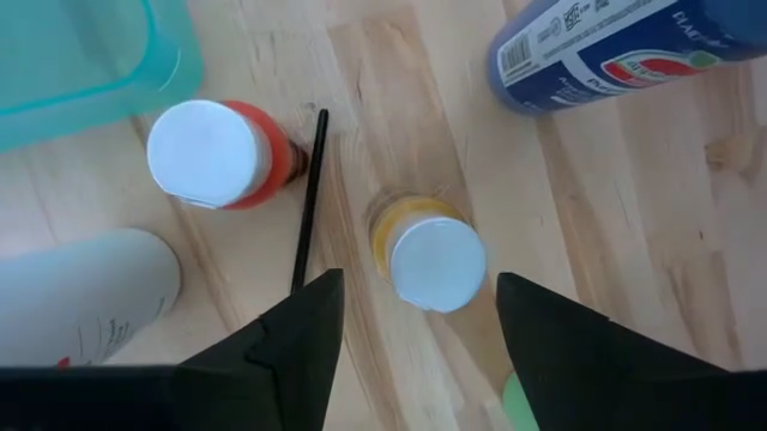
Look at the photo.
alignment offset from the tool axis to the blue bottle at (605, 49)	Right 5.5 centimetres, up 6.4 centimetres
the thin black brush at (308, 198) along-axis distance ahead of gripper	9.1 centimetres
lateral move to align with the thin black brush at (308, 198)	Left 5.0 centimetres
depth to the white cap at (438, 262)	10.7 centimetres
sideways alignment to the red bottle at (213, 153)	Left 5.3 centimetres
the white cap at (438, 262) L-R distance from jaws	Right 0.4 centimetres
the blue bottle at (605, 49) forward separation from the fingertips along the gripper's pointing direction	2.8 centimetres
